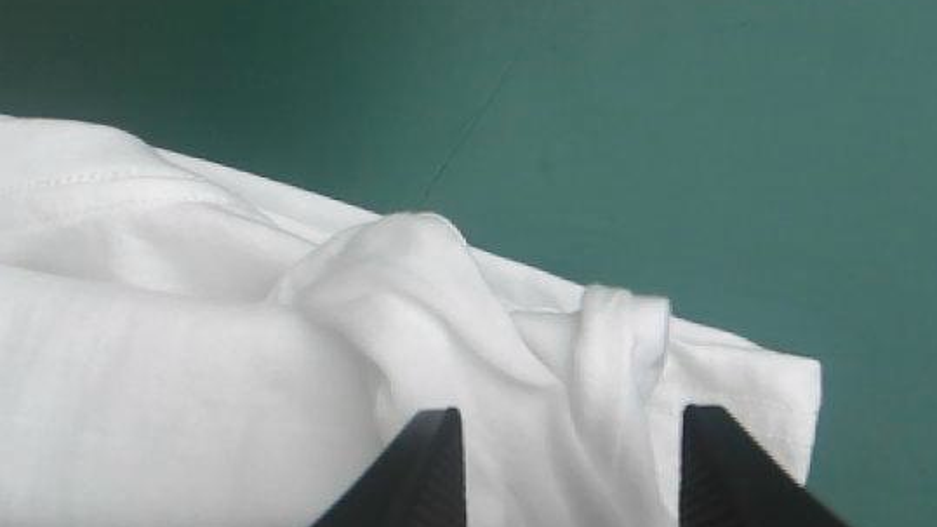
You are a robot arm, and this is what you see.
1. Does the T-shirt near <202, 282> lie closer than 150 millimetres to the tips of the claw? Write 1 for yes and 0 for no.
1
